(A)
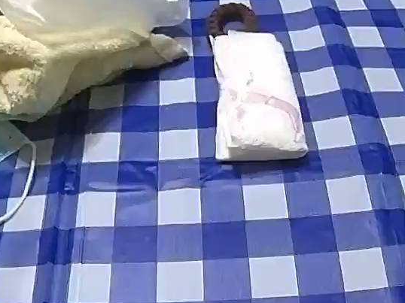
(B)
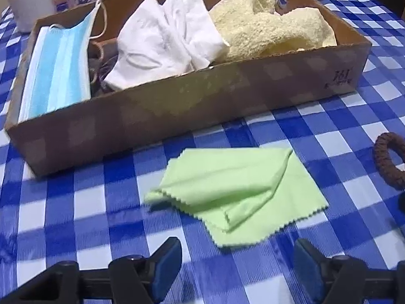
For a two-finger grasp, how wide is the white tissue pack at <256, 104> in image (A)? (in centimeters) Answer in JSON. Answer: {"value_cm": 5.5}
